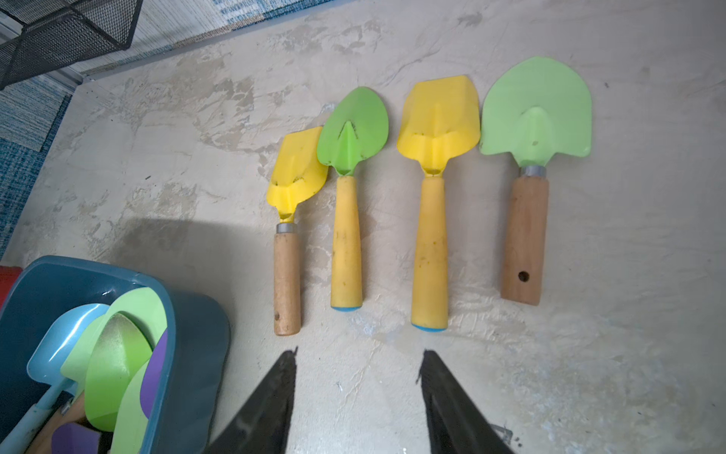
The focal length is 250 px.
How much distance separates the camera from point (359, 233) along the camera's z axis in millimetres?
210

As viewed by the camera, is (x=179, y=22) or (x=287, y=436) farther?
(x=179, y=22)

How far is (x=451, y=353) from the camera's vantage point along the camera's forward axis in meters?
0.18

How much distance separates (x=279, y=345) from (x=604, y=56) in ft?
1.14

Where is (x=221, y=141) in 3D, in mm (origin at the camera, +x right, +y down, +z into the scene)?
(-173, -99, 322)

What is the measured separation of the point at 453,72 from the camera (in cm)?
24.1

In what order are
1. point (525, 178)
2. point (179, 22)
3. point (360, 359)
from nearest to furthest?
point (525, 178), point (360, 359), point (179, 22)

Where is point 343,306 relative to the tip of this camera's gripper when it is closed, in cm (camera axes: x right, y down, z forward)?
(-1.2, 0.6, 9.6)

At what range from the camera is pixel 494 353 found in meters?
0.17

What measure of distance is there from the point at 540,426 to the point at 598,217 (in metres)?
0.13

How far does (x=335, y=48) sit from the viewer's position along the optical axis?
300 millimetres

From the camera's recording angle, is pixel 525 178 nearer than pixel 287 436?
No

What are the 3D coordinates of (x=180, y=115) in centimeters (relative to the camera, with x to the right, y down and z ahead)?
(-25.7, -14.8, 36.7)

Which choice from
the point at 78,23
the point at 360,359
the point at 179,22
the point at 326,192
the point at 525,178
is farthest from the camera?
the point at 179,22

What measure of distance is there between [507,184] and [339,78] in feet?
0.67

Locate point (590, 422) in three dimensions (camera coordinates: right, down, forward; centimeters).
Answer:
(13.7, 10.9, 15.0)

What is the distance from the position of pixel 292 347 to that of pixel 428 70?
0.27m

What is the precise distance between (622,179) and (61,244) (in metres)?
0.67

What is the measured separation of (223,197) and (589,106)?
350mm

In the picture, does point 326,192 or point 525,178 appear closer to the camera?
point 525,178

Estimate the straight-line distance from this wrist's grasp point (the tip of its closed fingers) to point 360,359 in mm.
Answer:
116

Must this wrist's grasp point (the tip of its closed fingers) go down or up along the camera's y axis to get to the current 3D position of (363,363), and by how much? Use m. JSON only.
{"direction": "down", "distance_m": 0.050}

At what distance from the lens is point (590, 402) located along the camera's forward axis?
152 millimetres

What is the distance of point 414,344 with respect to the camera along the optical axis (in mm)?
191

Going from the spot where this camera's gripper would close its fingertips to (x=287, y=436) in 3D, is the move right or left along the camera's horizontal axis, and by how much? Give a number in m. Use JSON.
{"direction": "left", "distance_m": 0.025}

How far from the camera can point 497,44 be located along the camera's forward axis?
0.766ft

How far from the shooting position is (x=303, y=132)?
0.883ft
